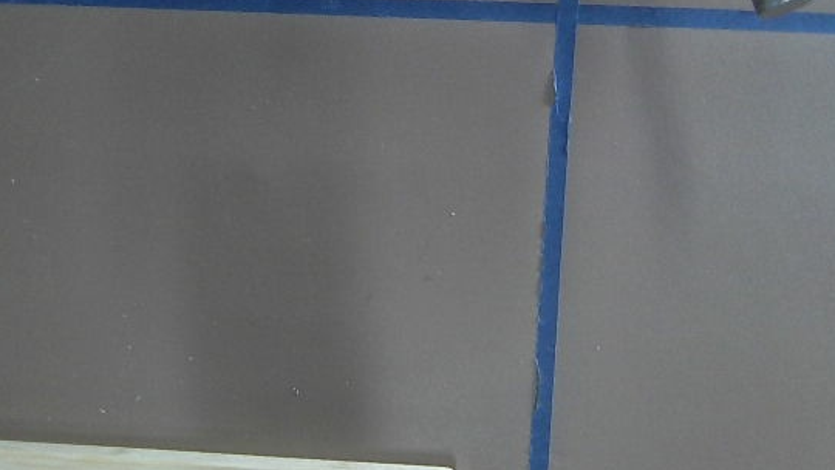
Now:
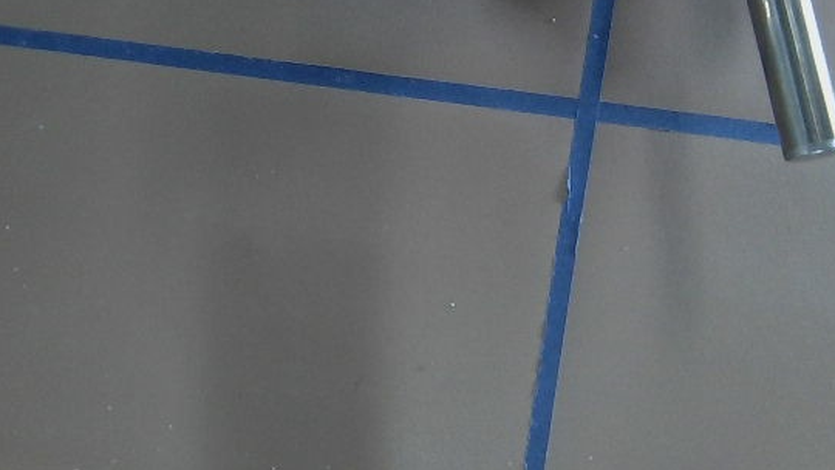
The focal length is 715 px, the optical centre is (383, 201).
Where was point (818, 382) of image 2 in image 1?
[810, 255]
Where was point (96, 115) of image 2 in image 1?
[90, 62]
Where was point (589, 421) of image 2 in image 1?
[594, 314]
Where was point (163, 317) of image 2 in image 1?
[173, 254]
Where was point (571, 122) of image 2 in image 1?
[552, 27]
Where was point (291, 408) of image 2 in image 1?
[306, 330]
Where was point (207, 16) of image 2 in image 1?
out of view
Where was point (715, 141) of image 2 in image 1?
[692, 32]
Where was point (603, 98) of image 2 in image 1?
[581, 0]
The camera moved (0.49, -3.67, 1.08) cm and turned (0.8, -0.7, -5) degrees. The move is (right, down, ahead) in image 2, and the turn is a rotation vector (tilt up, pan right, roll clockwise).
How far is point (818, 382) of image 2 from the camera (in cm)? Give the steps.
In image 1: (810, 255)
Lens distortion: small
Without the rotation = (810, 255) rotated by (-0.8, 0.7, 5) degrees = (816, 303)
Disparity in y = 303 − 382 = -79 px
Pixels from centre = 303 − 201 = 102 px
Depth = (focal length × move down − pixels from centre × move ahead) / disparity = (715 × (-3.67) − 102 × 1.08) / (-79) = (-2624.05 − 110.16) / (-79) = -2734.21 / (-79) = 34.6 cm
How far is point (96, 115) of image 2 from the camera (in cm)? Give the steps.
In image 1: (90, 62)
Lens distortion: small
Without the rotation = (90, 62) rotated by (-0.8, 0.7, 5) degrees = (114, 49)
Disparity in y = 49 − 115 = -66 px
Pixels from centre = 49 − 201 = -152 px
Depth = (focal length × move down − pixels from centre × move ahead) / disparity = (715 × (-3.67) − (-152) × 1.08) / (-66) = (-2624.05 − (-164.16)) / (-66) = -2459.89 / (-66) = 37.3 cm
